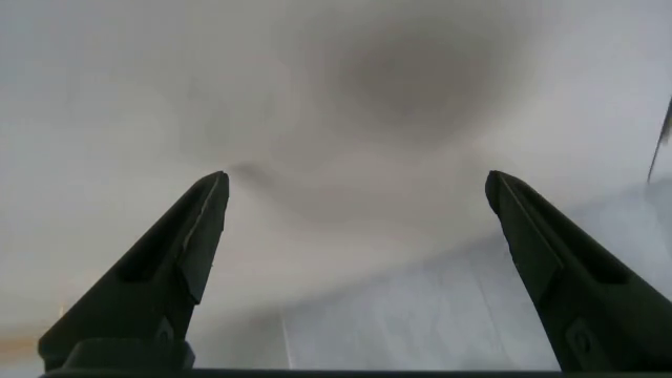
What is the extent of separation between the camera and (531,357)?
1.834 feet
